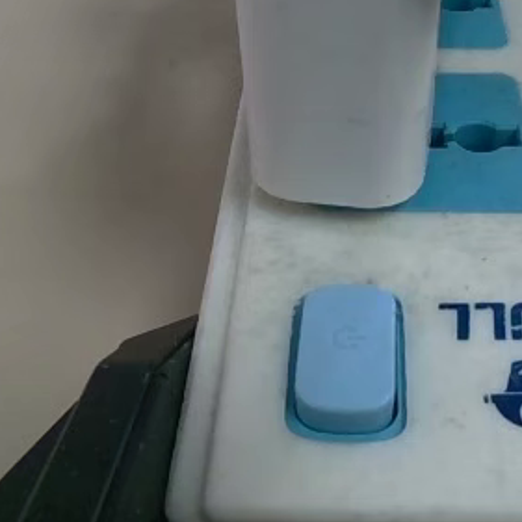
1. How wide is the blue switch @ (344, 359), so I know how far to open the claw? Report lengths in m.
0.013
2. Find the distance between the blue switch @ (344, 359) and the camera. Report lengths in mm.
84
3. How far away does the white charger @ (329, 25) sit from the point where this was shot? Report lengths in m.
0.082
